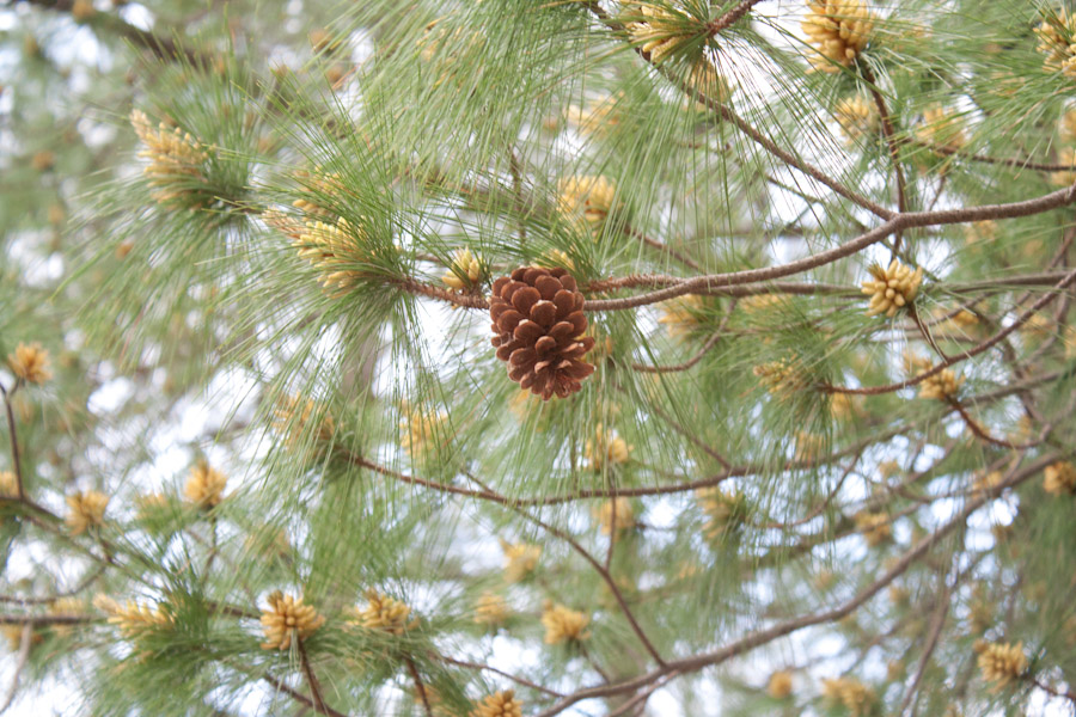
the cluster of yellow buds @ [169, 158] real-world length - 5.5 centimetres
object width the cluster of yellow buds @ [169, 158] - 3.4 centimetres
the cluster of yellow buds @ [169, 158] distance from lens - 71.8 centimetres
